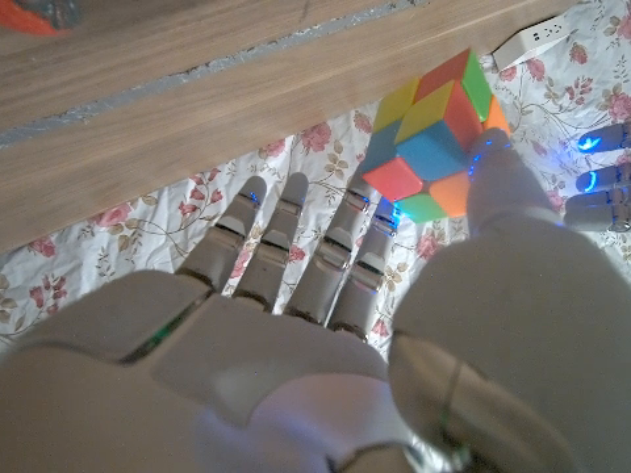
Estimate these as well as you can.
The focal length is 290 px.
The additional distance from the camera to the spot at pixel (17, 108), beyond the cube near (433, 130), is 11 centimeters.
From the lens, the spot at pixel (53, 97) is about 23 centimeters away.
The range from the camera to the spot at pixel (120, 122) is 29 centimeters.
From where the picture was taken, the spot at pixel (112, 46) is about 21 centimeters away.
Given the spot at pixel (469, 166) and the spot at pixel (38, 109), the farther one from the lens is the spot at pixel (38, 109).
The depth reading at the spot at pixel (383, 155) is 13 centimeters.
